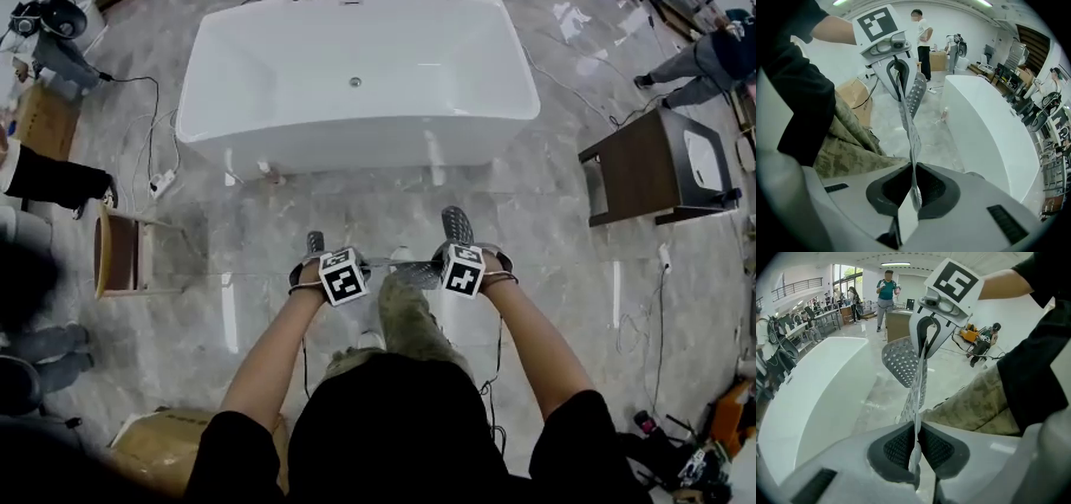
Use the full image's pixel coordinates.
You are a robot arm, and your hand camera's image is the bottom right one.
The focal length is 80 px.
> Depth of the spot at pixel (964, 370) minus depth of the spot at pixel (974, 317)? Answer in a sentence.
I'd say -3.6 ft.
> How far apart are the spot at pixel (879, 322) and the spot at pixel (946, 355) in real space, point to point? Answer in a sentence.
The distance is about 6.8 ft.
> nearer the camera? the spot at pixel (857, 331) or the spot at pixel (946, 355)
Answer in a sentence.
The spot at pixel (946, 355) is closer.
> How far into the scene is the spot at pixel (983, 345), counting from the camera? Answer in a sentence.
I'd say 4.8 ft.
